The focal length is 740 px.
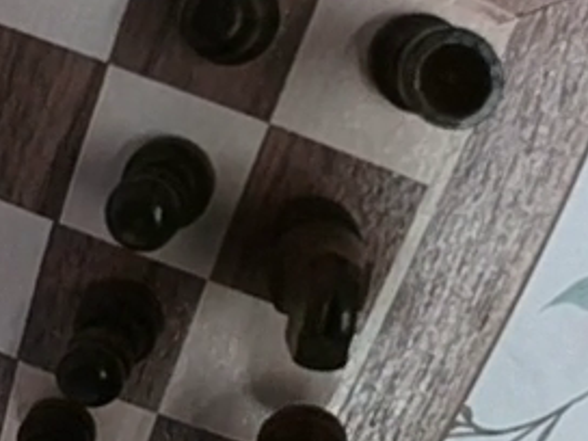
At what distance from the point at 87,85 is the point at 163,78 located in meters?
0.01

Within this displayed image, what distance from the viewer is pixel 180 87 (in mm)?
123

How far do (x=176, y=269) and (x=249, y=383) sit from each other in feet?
0.09

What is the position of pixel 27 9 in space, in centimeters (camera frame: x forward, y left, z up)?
(11.9, 4.6, 3.6)

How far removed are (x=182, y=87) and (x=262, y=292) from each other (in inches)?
1.55

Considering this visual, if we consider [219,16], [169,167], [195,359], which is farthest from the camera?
[195,359]

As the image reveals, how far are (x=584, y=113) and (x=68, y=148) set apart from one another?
0.09 m

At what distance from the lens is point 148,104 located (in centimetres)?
12.4

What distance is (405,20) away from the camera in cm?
11.8

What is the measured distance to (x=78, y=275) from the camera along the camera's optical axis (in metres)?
0.13

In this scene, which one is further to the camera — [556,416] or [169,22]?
[556,416]

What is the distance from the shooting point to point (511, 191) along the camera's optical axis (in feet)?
0.42

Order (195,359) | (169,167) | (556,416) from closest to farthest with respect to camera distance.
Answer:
(169,167), (195,359), (556,416)

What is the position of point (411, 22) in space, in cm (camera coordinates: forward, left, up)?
(11.6, -1.9, 3.2)

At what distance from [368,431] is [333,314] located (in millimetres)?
56

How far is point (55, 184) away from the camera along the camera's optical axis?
127mm

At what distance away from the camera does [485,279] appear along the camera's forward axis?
0.13 meters

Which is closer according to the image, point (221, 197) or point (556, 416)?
point (221, 197)

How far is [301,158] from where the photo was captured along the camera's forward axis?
0.13 metres

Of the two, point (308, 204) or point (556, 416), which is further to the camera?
point (556, 416)

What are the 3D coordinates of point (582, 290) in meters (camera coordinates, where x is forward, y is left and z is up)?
(0.159, -0.066, -0.016)

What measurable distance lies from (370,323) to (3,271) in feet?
0.23

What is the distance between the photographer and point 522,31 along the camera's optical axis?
120mm
